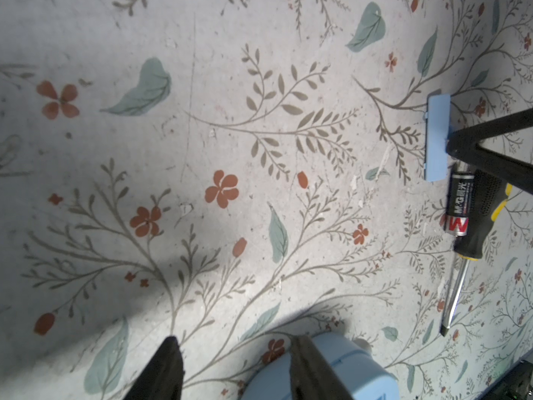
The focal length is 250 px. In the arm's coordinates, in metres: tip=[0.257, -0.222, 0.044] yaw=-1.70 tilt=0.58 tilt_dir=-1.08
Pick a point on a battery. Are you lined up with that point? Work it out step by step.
Battery: pixel (461, 178)
Spot straight below the gripper: (204, 310)
Error right in the picture ≈ 0.206 m
Error up in the picture ≈ 0.053 m
Picture right, in the arm's axes = (cos(yaw), sin(yaw)) = (cos(-1.70), sin(-1.70)) = (-0.129, -0.992)
Picture up, in the arm's axes = (-sin(yaw), cos(yaw)) = (0.992, -0.129)
Move = error right * picture right + error up * picture up = 0.206 * (-0.129, -0.992) + 0.053 * (0.992, -0.129) = (0.026, -0.211) m
New position = tip + move = (0.257, -0.222) + (0.026, -0.211) = (0.283, -0.433) m
Length of the move = sqrt(0.026^2 + (-0.211)^2) = 0.213 m
Lined up (within 0.02 m)? 0.213 >= 0.02, so no
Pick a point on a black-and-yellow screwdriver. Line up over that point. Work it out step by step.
Black-and-yellow screwdriver: pixel (491, 189)
Spot straight below the gripper: (204, 310)
Error right in the picture ≈ 0.230 m
Error up in the picture ≈ 0.045 m
Picture right, in the arm's axes = (cos(yaw), sin(yaw)) = (cos(-1.70), sin(-1.70)) = (-0.129, -0.992)
Picture up, in the arm's axes = (-sin(yaw), cos(yaw)) = (0.992, -0.129)
Move = error right * picture right + error up * picture up = 0.230 * (-0.129, -0.992) + 0.045 * (0.992, -0.129) = (0.015, -0.234) m
New position = tip + move = (0.257, -0.222) + (0.015, -0.234) = (0.272, -0.456) m
Length of the move = sqrt(0.015^2 + (-0.234)^2) = 0.234 m
Already lined up (within 0.02 m)? 0.234 >= 0.02, so no
